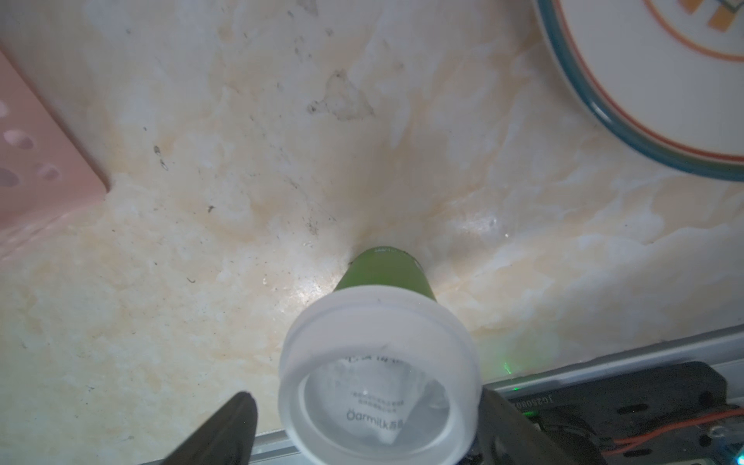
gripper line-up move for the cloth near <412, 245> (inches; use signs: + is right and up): Cloth not visible
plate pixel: <652, 80>
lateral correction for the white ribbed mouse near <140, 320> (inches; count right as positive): Not found
